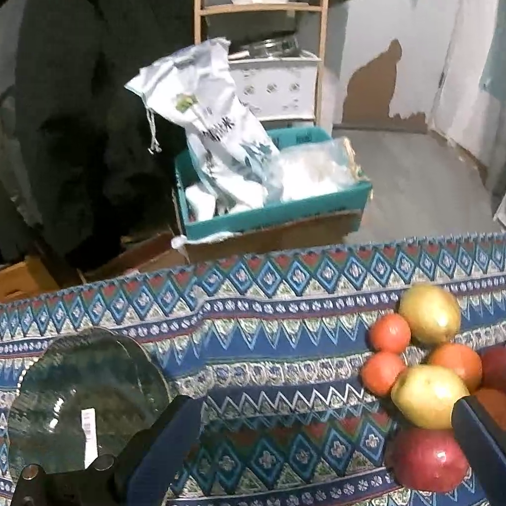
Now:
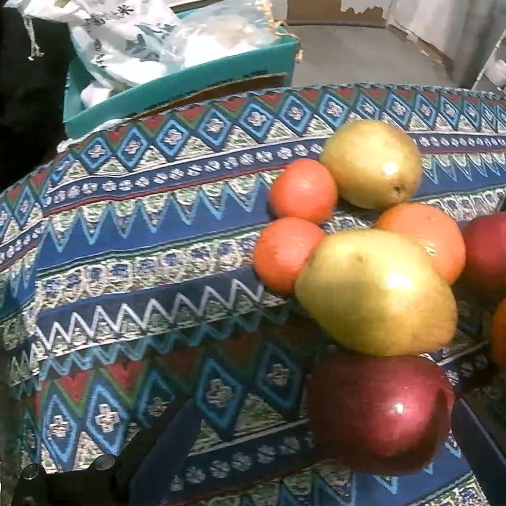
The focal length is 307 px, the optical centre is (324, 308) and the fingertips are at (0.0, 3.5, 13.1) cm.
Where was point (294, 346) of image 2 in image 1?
[380, 425]
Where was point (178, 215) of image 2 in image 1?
[309, 338]
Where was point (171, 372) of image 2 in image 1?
[310, 435]
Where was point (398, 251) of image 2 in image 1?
[447, 378]
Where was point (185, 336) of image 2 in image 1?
[319, 415]
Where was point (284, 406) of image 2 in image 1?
[374, 458]
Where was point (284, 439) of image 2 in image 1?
[374, 477]
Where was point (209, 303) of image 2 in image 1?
[332, 397]
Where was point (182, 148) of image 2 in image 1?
[306, 287]
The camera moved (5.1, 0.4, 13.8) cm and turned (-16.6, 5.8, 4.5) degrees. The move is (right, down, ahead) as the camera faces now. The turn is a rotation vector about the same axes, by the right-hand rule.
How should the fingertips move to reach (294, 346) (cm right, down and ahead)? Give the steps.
Same point in image 1: (380, 425)
Lens distortion: too large to triangulate
Depth by eye ≈ 18.4 cm
Right of the camera = (x - centre x) * depth / focal length = (294 - 324) * 18.4 / 307 = -1.8 cm
Down from the camera = (y - centre y) * depth / focal length = (346 - 308) * 18.4 / 307 = 2.3 cm
Offset = (right, down, depth) - fingertips = (-1.8, 2.3, 18.4) - (0.0, 3.5, 13.1) = (-1.8, -1.2, 5.3) cm
Between the fingers? no
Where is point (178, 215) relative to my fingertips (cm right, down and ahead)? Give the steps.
Same point in image 1: (309, 338)
Lens distortion: too large to triangulate
Depth by eye ≈ 19.2 cm
Right of the camera ≈ -10.3 cm
Down from the camera ≈ -6.6 cm
Offset = (right, down, depth) - fingertips = (-10.3, -6.6, 19.2) - (0.0, 3.5, 13.1) = (-10.3, -10.1, 6.1) cm
Between the fingers? no
